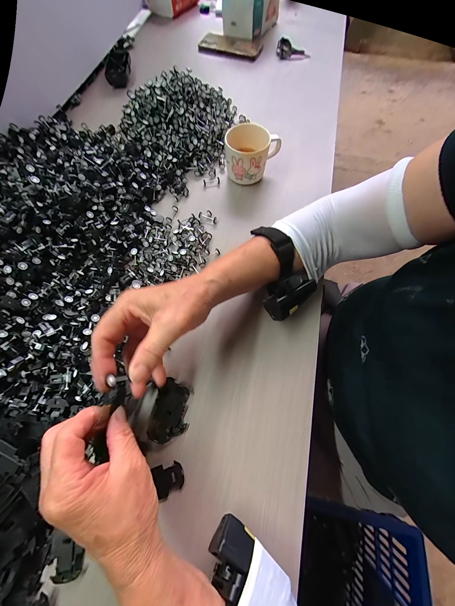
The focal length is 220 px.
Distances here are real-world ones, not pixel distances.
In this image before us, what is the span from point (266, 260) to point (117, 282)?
8.48 inches

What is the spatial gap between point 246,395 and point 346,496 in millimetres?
274

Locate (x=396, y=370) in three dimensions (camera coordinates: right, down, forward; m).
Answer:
(0.163, 0.066, 0.213)

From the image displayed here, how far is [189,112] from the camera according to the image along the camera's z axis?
1.270ft

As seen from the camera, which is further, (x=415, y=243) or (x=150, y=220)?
(x=150, y=220)

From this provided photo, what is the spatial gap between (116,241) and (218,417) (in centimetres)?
28.3

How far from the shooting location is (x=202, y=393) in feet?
0.916

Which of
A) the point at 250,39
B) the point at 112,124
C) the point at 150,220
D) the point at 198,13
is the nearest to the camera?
the point at 150,220

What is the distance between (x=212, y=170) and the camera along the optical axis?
16.11 inches

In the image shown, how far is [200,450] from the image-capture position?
253 mm

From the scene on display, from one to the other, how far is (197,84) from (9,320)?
1.667 ft

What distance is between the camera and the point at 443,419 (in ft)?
0.580

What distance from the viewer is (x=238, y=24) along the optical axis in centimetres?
51.3

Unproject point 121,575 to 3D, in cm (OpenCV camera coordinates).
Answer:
(-7.4, 19.1, 15.5)

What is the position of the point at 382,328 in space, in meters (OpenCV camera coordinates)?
(0.164, 0.027, 0.233)

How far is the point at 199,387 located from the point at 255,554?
15.8cm

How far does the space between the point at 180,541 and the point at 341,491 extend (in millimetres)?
282

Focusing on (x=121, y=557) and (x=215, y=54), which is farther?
(x=215, y=54)

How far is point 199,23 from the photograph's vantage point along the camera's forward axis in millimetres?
639

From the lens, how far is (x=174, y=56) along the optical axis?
0.676 meters

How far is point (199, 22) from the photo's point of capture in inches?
25.19

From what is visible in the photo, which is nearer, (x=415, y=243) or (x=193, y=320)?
(x=193, y=320)

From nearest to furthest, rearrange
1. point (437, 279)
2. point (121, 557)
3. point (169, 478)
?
point (121, 557), point (437, 279), point (169, 478)
